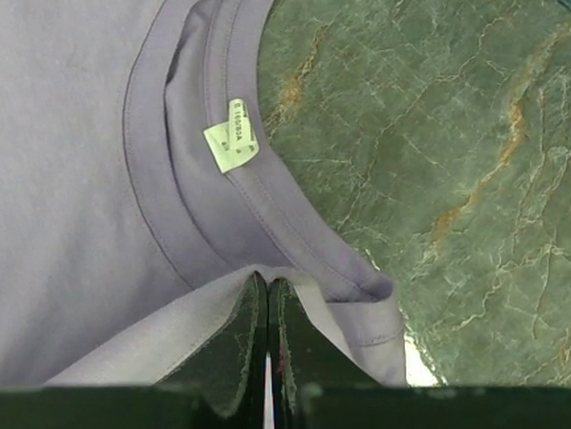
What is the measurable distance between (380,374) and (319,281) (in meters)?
0.050

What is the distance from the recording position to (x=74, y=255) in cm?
25.0

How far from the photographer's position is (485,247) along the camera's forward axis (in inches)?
10.05

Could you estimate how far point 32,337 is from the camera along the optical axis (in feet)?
0.814

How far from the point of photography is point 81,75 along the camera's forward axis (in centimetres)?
25.2

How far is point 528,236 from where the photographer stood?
25.6cm

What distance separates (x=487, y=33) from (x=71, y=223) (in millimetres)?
226

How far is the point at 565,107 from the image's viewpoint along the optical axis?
0.258 meters

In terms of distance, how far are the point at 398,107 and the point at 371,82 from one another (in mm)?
18

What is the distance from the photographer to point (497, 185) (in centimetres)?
25.6

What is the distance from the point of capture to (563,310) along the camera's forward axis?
0.255 m

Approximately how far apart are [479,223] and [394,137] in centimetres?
5.9

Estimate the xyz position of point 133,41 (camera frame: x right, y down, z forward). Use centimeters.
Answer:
(-7.5, -8.5, 25.3)

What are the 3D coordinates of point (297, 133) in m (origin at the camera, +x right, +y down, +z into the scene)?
(0.006, -0.040, 0.255)
